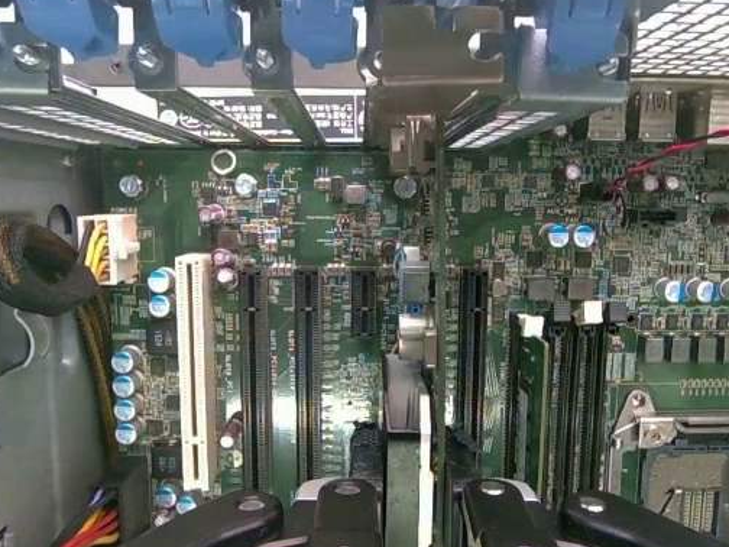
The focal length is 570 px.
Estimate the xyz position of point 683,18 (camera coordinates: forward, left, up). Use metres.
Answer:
(0.119, -0.069, 0.055)

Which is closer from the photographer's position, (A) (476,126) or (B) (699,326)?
(A) (476,126)

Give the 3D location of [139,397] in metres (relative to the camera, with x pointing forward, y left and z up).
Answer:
(0.216, 0.084, -0.046)

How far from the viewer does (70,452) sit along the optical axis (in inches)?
7.91

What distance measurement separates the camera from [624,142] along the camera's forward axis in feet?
0.663

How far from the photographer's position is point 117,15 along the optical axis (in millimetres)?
94

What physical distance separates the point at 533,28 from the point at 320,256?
0.130 metres

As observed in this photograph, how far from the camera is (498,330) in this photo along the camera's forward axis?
21.6 cm

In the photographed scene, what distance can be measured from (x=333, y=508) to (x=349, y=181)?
134mm

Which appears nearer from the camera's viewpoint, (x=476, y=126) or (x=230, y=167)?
(x=476, y=126)

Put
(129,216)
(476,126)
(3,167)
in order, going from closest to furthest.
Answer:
(476,126) → (3,167) → (129,216)

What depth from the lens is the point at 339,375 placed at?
0.219m

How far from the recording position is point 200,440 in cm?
20.9

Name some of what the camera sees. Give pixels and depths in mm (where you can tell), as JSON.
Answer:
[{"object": "open processor socket", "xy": [708, 469], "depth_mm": 223}, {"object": "green motherboard", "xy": [310, 216], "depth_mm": 212}, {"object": "gpu", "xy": [410, 391]}]

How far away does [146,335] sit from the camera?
0.215 m

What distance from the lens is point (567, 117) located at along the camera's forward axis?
0.127 m

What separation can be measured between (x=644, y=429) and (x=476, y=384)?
0.229ft
